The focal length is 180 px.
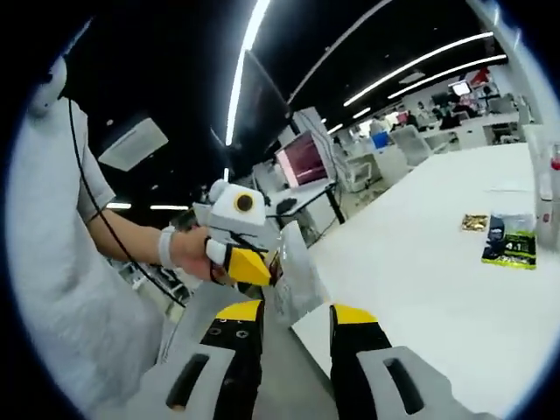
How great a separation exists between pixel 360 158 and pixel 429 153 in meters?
1.67

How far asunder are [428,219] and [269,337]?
44.1 cm

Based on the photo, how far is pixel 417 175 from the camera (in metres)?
0.68

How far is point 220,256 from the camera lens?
0.17 m

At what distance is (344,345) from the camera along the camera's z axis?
0.06 meters

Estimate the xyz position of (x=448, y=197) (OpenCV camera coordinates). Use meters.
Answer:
(0.450, -0.064, 0.387)

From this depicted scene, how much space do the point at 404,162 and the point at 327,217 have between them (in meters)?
1.31

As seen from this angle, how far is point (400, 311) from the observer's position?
20.9cm

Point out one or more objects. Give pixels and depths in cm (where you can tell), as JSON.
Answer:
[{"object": "monitor", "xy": [299, 160], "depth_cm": 82.4}, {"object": "sachet", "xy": [510, 246]}]

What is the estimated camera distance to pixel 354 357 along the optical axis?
54mm

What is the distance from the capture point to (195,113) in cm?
235.9

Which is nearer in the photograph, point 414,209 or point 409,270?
point 409,270

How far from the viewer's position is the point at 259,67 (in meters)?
0.47

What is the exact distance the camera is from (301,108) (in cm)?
445.5

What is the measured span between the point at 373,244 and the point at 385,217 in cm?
14.1

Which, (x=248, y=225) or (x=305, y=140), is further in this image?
(x=305, y=140)

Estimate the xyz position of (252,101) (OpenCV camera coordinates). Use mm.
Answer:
(-182, -548, 724)

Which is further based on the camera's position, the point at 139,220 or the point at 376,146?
the point at 139,220
